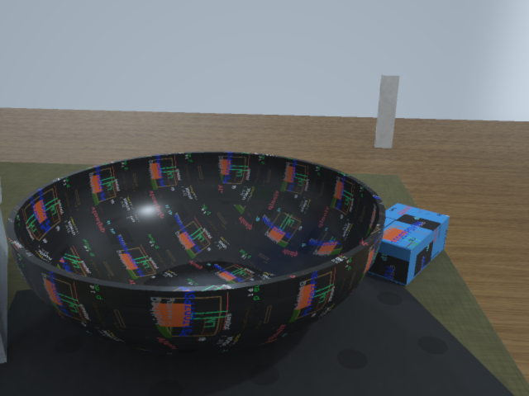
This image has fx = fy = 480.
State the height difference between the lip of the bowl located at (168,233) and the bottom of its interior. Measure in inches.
3 in
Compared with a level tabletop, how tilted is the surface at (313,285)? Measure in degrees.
87 degrees
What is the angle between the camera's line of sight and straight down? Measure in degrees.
69 degrees
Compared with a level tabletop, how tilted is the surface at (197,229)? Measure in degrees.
36 degrees
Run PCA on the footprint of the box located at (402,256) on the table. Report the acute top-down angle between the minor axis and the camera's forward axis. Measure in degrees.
51 degrees
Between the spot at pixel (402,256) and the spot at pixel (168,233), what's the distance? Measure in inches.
7 in
